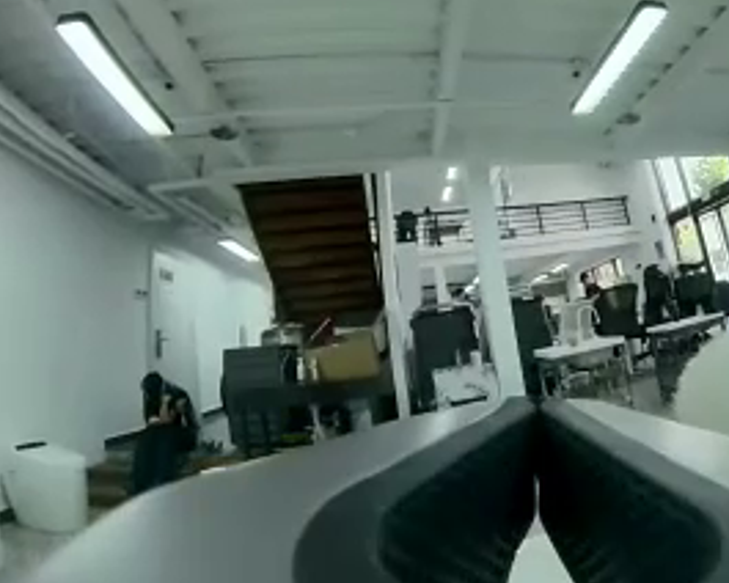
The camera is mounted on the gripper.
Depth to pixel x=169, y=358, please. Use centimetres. 511.0 centimetres
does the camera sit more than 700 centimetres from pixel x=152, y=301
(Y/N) N
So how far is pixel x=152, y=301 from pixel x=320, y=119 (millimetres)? 2886 millimetres
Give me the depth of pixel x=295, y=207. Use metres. 4.507 metres
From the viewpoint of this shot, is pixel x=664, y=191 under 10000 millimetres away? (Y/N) Y
